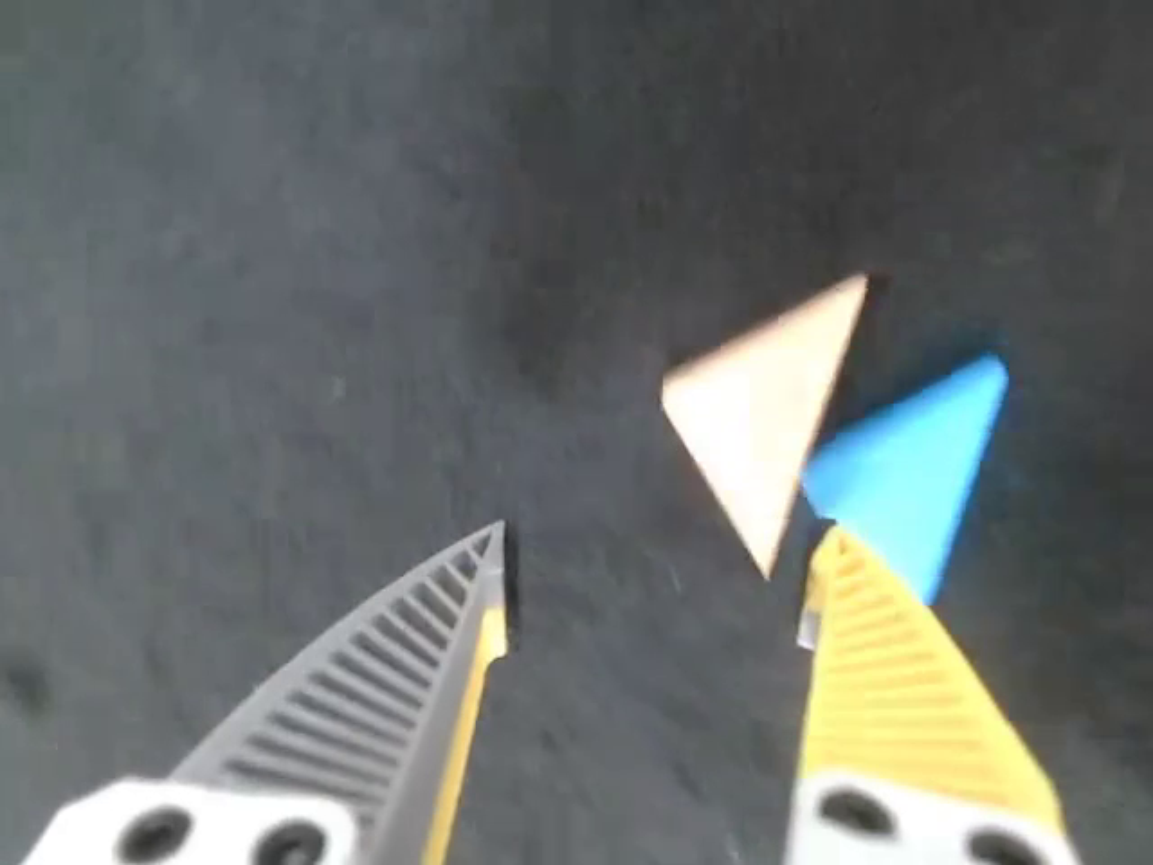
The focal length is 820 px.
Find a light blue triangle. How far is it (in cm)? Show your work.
Location: (910, 464)
Edge pixels: (836, 436), (974, 484)
Apparent size = sqrt((974 - 836)^2 + (484 - 436)^2) = 146 px
Actual size: about 2.3 cm
Distance = focal length * actual size / apparent size = 820 * 2.3 / 146 = 12.9 cm
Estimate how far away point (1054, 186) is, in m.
0.12
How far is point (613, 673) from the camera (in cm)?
15.4
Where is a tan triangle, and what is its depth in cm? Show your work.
Location: (764, 408)
Edge pixels: (666, 375), (818, 427)
Apparent size = sqrt((818 - 666)^2 + (427 - 375)^2) = 161 px
Actual size: about 2.6 cm
Distance = focal length * actual size / apparent size = 820 * 2.6 / 161 = 13.2 cm
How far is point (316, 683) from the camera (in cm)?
8.9
